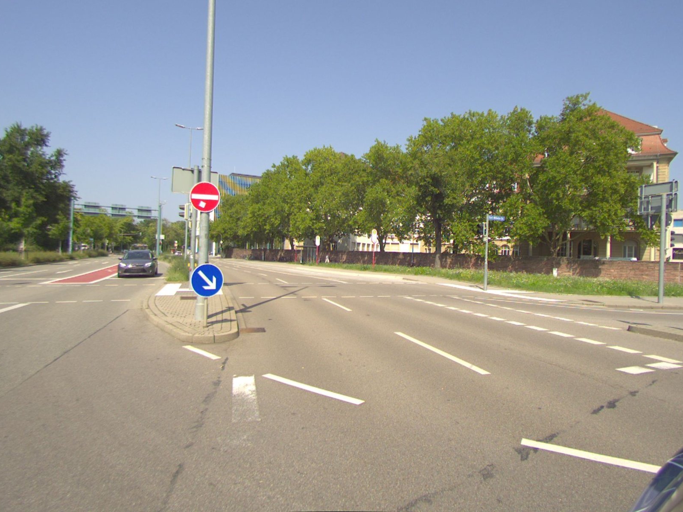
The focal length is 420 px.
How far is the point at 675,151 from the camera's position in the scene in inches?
2016

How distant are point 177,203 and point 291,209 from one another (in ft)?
187

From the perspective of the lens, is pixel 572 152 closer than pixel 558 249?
Yes

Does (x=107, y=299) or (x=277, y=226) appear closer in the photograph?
(x=107, y=299)

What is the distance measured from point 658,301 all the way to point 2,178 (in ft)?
247

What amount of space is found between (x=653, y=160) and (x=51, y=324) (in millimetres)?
63540

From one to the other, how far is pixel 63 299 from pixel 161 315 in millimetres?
5519

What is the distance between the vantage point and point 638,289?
70.4 ft

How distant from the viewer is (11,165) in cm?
5737

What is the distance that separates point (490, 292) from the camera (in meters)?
18.6

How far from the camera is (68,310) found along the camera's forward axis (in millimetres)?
10241

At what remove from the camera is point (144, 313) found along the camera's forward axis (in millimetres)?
9913

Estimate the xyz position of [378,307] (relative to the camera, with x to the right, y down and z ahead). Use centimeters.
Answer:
(102, 135, 1150)

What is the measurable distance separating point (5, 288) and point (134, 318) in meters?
10.1

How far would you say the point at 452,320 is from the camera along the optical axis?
31.2 feet

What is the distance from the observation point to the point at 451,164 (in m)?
37.1

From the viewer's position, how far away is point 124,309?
10563 mm

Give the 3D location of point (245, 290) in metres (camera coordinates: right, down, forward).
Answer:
(-3.56, 1.23, 15.73)

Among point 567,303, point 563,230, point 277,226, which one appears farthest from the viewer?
point 277,226

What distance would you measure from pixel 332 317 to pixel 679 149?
59.6m

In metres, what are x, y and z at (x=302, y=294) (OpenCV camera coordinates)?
(-1.34, 1.28, 14.64)

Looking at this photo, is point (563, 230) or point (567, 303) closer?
point (567, 303)

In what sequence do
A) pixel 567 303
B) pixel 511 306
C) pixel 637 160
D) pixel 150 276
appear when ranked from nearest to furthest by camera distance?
pixel 511 306, pixel 567 303, pixel 150 276, pixel 637 160
